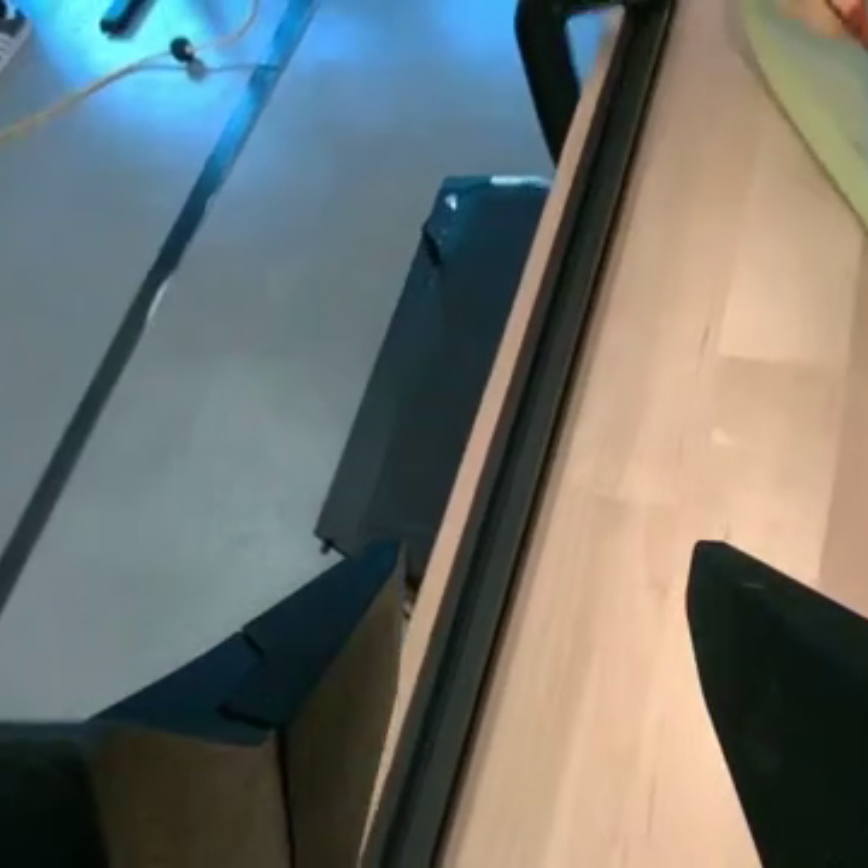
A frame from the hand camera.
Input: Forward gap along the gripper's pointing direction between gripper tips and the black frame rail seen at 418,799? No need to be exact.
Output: Something like 10 centimetres.
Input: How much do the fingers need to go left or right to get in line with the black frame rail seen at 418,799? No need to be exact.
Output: From here, 3 centimetres to the left.
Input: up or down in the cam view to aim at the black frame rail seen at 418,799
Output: Go down.
